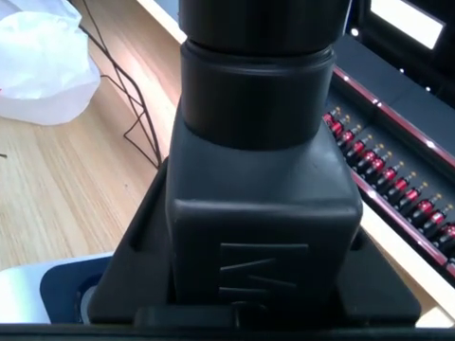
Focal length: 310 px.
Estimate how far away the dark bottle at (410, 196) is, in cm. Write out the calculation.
Real span ≈ 20.6 cm
Edge pixels: (397, 210), (425, 182)
Span in pixels = √((425 − 397)² + (210 − 182)²) = 40 px
Distance = focal length × real span ÷ span in pixels = 310 × 20.6 ÷ 40 = 159.7 cm
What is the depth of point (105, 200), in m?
0.294
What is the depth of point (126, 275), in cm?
7.1
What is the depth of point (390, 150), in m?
1.650
